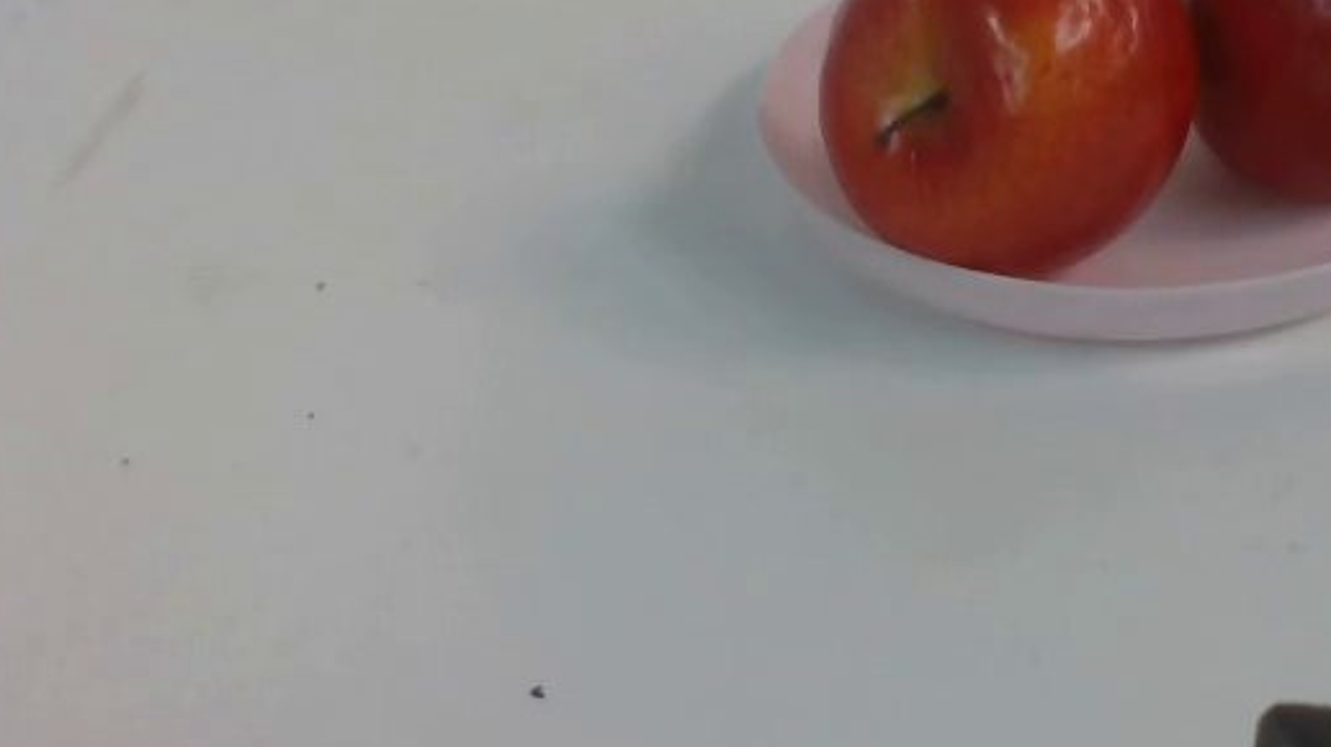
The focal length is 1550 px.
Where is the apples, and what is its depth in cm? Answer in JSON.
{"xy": [1010, 81], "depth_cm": 30.5}
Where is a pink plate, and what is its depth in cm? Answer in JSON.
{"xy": [1175, 289], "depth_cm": 31.9}
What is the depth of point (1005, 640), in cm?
28.6
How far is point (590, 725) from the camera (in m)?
0.28
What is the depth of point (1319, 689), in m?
0.27
